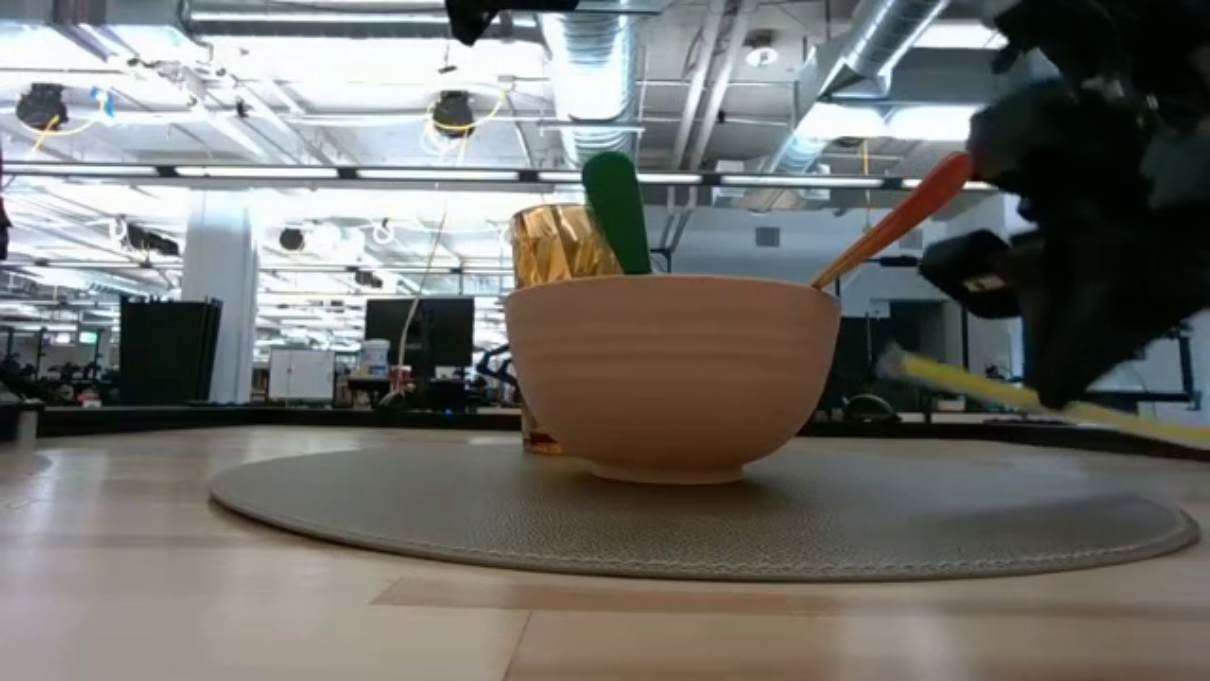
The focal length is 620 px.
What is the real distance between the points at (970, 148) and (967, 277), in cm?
10.0
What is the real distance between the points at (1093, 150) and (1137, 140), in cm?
1.9
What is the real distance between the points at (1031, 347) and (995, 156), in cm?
8.9
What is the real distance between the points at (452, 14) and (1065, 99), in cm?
38.1
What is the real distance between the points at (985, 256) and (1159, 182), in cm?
9.3
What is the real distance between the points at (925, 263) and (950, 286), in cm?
2.4
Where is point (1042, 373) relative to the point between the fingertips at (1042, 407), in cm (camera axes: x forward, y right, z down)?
0.3, 0.2, -1.5
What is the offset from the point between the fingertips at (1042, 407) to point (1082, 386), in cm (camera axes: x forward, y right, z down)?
-0.6, 1.3, -1.0
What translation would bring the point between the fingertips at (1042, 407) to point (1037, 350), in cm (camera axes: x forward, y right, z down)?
0.7, 0.3, -2.5
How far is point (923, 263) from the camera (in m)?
0.36
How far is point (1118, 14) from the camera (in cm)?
27.0
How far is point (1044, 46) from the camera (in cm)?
29.7
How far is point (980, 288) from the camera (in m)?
0.36
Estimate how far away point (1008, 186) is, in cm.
29.9
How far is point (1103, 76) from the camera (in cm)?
24.1
